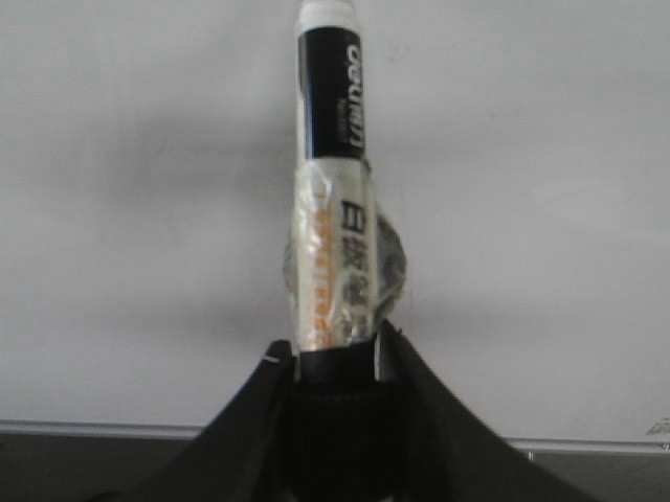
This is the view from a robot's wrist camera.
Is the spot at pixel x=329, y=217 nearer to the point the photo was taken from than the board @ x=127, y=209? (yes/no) Yes.
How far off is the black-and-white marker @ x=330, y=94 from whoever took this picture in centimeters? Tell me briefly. About 11.1 centimetres.
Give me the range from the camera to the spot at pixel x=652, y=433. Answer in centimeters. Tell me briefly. About 31.9 centimetres.
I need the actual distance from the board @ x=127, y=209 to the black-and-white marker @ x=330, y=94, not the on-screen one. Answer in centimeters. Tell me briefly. About 11.1 centimetres apart.
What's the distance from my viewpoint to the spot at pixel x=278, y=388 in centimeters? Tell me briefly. About 9.4 centimetres from the camera.
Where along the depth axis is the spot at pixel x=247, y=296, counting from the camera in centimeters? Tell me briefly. Approximately 22.9 centimetres.
